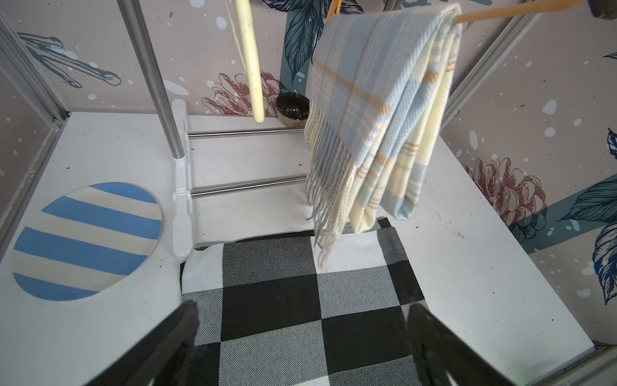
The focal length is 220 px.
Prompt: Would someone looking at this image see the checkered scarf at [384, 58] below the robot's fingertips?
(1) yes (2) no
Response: (2) no

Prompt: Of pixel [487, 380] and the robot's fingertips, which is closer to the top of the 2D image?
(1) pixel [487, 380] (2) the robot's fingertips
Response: (2) the robot's fingertips

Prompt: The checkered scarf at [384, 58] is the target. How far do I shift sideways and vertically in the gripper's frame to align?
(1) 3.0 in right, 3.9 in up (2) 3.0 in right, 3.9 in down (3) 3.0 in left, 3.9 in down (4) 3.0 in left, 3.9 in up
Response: (1) 3.0 in right, 3.9 in up

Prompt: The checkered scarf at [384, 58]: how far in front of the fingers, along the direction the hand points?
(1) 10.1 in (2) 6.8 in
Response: (2) 6.8 in

